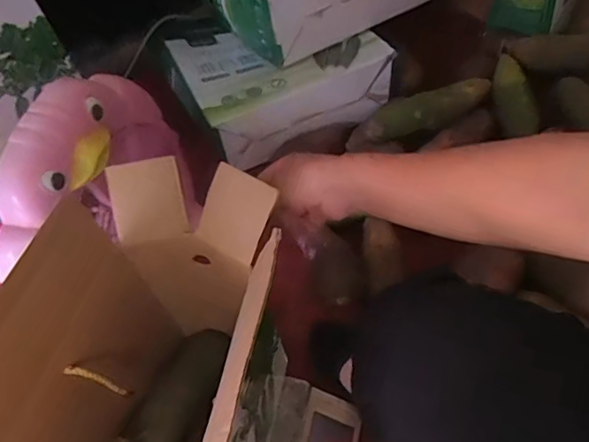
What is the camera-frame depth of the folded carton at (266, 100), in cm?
94.7
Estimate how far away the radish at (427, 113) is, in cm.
83.7
